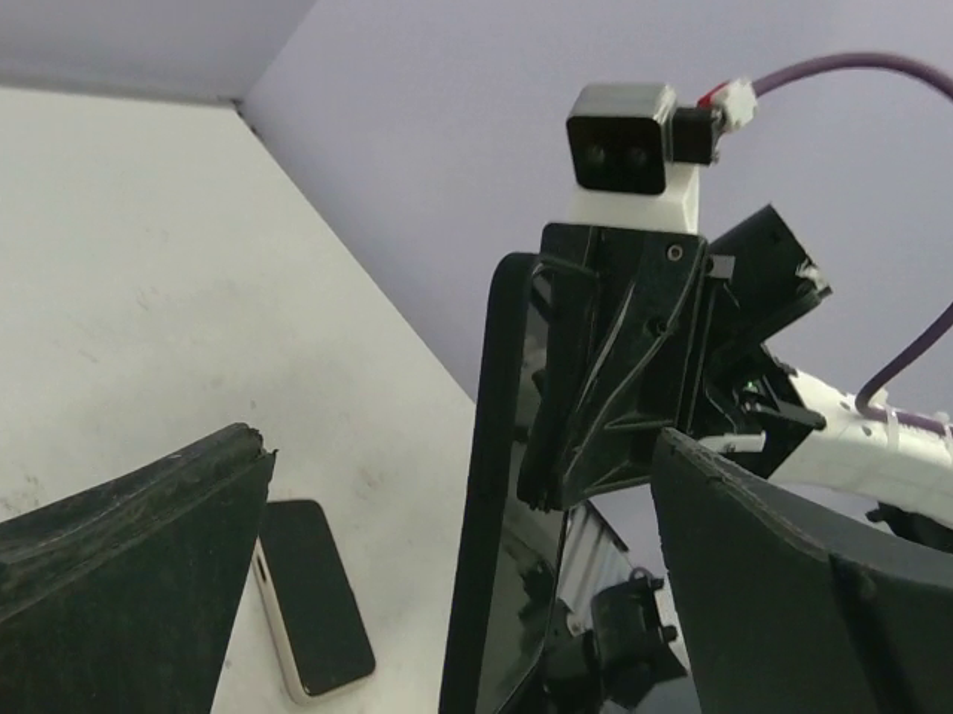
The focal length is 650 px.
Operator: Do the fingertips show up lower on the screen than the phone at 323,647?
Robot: No
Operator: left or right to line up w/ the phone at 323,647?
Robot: Left
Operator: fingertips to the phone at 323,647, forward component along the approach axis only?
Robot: 51 mm
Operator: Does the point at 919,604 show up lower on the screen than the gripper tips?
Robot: Yes
